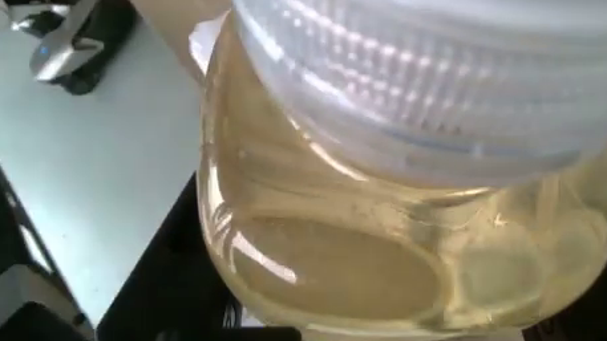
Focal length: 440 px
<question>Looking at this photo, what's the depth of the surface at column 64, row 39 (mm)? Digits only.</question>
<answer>1823</answer>
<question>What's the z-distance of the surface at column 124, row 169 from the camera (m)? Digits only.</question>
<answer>1.782</answer>
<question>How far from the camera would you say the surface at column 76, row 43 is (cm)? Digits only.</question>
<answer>182.2</answer>
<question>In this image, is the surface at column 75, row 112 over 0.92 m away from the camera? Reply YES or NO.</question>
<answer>YES</answer>
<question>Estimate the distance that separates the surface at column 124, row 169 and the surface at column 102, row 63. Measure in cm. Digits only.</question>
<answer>53.5</answer>
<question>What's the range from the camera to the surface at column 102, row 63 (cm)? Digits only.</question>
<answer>195.4</answer>
